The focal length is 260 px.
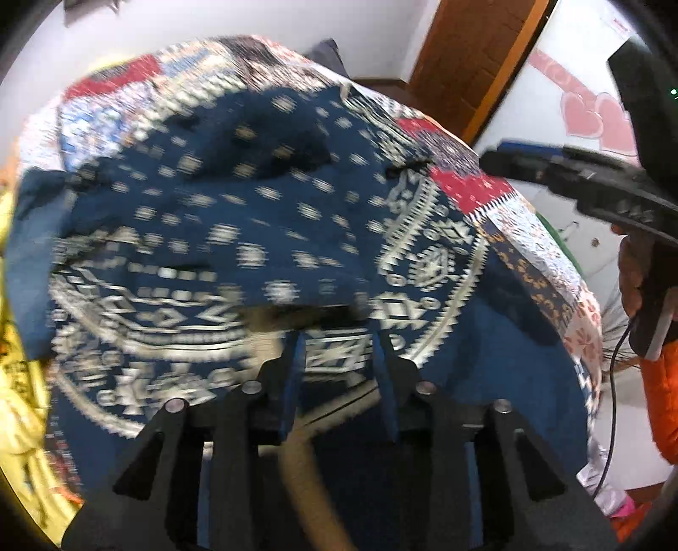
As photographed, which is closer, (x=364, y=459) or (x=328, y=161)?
(x=364, y=459)

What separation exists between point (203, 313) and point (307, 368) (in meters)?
0.074

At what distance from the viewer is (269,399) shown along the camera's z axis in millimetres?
74

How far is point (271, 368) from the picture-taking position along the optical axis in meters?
0.088

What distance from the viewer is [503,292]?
0.178 meters

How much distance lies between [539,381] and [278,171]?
246mm

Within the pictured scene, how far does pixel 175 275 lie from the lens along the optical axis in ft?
0.534

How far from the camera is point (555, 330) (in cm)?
15.8

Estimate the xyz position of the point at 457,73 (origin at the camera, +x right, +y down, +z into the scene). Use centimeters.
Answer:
(85.0, -143.7, 130.1)

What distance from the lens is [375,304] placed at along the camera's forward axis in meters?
0.168

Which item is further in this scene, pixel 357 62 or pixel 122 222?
pixel 357 62

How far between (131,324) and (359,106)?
344mm

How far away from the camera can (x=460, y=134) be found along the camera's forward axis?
5.118 feet

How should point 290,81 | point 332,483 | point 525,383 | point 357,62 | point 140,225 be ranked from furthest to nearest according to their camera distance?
point 357,62 > point 290,81 > point 140,225 > point 525,383 > point 332,483

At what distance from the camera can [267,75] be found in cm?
39.5

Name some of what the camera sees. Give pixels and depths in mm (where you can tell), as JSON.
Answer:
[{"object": "patchwork bed", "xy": [466, 191], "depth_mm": 283}, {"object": "wooden door", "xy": [470, 55]}]

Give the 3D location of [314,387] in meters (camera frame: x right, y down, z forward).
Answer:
(-0.013, 0.057, 0.122)

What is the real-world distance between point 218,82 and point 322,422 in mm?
470
